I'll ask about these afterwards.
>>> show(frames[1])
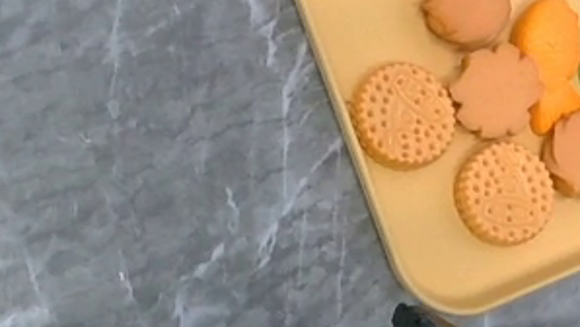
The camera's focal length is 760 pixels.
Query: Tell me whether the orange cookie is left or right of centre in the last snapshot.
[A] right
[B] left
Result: A
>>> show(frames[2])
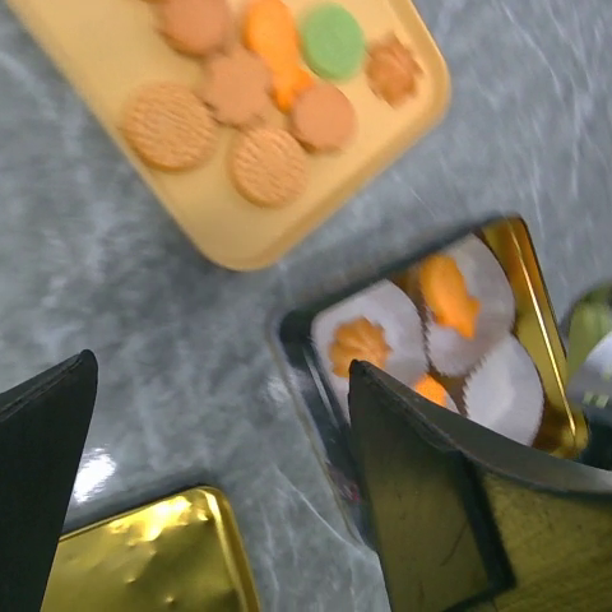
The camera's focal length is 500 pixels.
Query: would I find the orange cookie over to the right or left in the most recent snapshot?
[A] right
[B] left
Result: B
